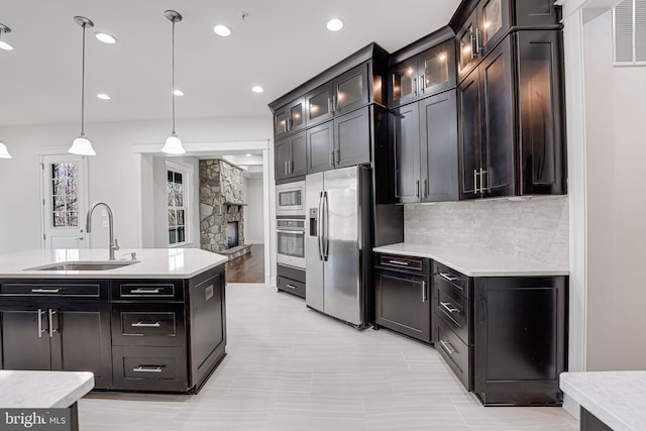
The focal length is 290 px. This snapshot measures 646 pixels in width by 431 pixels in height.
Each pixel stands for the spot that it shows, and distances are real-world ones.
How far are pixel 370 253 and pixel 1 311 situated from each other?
299cm

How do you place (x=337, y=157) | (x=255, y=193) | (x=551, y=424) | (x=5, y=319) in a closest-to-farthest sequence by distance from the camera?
(x=551, y=424) → (x=5, y=319) → (x=337, y=157) → (x=255, y=193)

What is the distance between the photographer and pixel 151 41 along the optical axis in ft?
9.25

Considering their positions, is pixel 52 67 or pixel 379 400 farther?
pixel 52 67

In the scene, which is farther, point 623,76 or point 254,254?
point 254,254

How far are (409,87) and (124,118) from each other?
471 centimetres

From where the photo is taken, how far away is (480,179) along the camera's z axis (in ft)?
7.48

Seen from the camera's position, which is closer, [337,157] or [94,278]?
[94,278]

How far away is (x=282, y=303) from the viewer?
4.07 metres

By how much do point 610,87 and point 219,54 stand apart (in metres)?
3.23

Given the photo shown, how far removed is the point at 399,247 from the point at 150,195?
4557 millimetres

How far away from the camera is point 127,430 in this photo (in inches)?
67.7

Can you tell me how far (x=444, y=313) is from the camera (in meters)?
2.36

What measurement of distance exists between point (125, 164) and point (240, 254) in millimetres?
4231

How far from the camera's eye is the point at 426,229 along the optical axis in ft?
10.9

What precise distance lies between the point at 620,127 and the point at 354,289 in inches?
94.5

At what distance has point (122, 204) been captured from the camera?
5074 mm

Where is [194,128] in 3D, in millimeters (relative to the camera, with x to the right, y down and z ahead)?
(-2190, -1477, 4973)

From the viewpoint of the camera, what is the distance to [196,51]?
302cm

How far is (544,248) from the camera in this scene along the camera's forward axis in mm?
2104

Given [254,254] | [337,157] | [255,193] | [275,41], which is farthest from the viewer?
[255,193]

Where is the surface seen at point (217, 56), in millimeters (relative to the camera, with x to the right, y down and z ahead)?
(-1122, -1697, 3109)

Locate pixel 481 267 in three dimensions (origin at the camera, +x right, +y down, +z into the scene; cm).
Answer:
(108, 36, 199)
